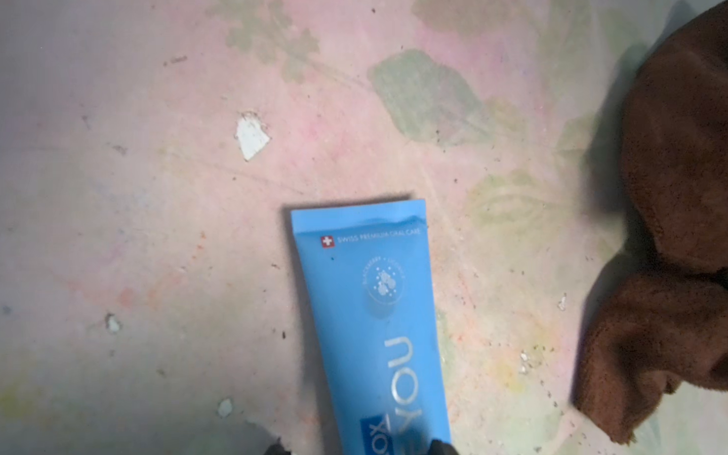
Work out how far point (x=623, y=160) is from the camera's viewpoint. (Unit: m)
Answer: 0.155 m.
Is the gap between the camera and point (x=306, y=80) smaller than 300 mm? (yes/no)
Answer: Yes.
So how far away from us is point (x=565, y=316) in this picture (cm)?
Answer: 14.1 cm.
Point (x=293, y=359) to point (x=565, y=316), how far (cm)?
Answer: 11.6 cm.
